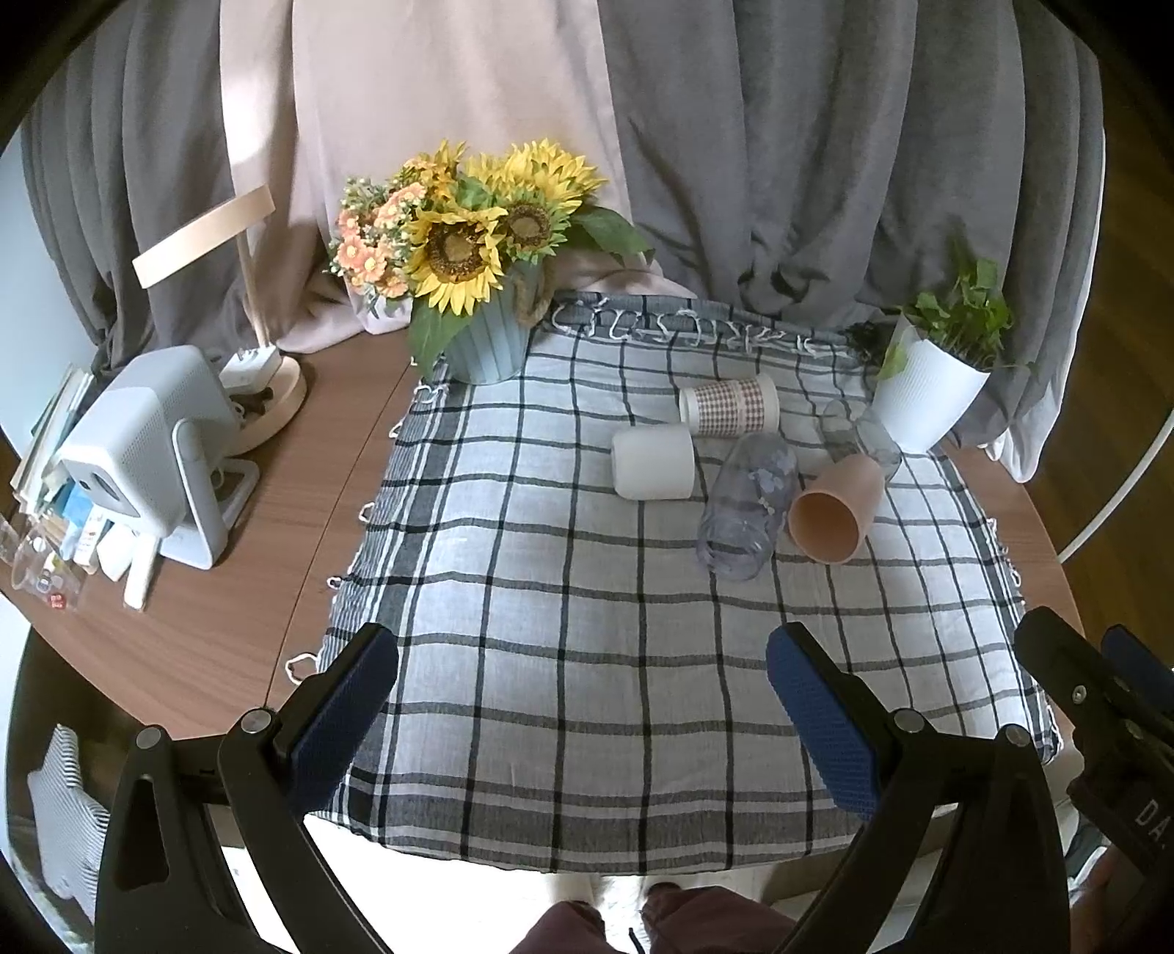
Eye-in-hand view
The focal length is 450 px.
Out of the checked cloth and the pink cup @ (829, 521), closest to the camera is the checked cloth.
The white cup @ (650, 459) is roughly 69 millimeters across.
